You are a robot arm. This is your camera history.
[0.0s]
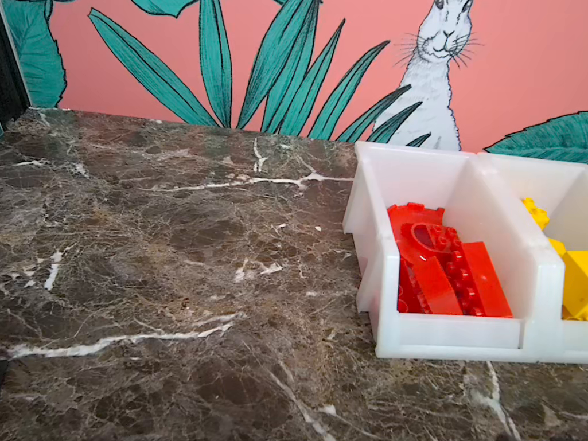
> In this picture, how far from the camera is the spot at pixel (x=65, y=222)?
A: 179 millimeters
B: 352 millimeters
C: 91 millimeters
B
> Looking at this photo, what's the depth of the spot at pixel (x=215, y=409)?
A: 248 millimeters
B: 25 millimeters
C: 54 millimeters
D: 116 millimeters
A
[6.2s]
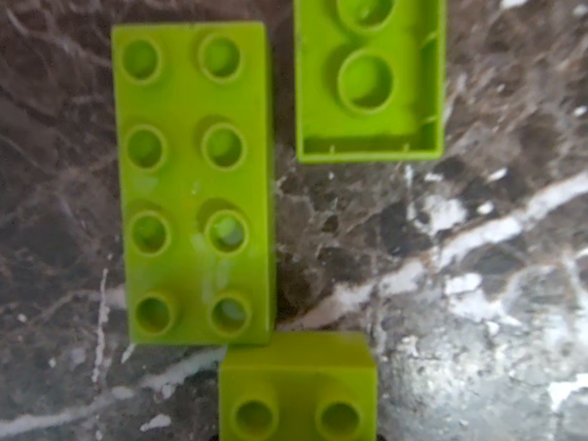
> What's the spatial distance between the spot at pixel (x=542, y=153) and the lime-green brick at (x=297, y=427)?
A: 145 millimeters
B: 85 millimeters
B
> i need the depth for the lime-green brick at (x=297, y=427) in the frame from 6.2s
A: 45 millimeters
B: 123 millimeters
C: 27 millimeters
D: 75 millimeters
D
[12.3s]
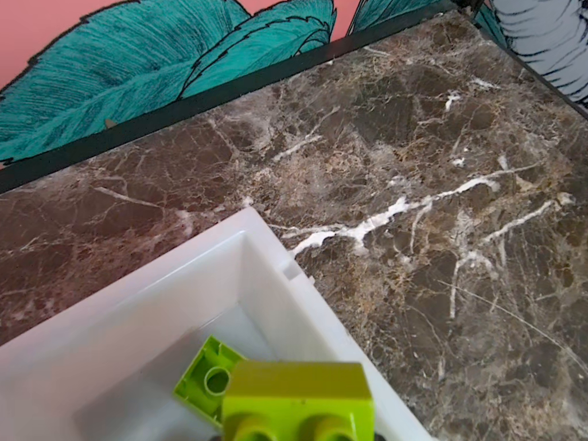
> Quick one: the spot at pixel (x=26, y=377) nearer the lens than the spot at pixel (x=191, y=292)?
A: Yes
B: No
A
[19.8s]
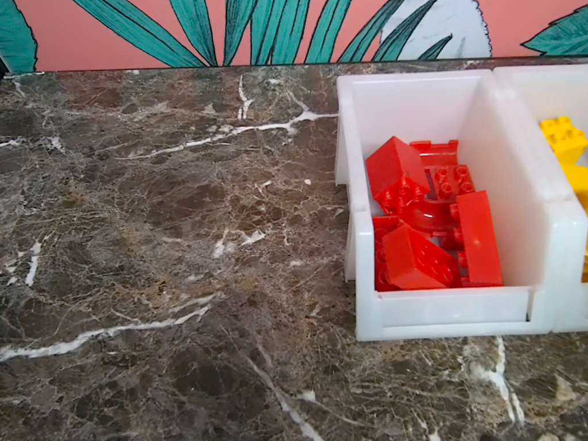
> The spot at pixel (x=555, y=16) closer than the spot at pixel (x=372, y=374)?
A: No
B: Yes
A
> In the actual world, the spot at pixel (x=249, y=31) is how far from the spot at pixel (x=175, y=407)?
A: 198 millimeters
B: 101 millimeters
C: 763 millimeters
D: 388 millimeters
D
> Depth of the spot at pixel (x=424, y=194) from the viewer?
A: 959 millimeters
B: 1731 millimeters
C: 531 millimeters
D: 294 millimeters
D
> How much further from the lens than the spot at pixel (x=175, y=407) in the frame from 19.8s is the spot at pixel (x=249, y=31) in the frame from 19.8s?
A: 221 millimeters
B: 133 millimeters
A
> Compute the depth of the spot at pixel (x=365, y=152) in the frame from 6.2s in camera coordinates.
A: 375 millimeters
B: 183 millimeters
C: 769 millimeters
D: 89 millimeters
D
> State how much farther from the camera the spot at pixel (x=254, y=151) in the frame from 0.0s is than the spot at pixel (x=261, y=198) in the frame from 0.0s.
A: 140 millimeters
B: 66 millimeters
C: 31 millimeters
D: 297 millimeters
B
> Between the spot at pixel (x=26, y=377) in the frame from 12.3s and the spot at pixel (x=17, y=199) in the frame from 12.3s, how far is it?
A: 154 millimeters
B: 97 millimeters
A
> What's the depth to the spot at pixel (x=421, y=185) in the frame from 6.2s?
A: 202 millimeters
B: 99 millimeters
B
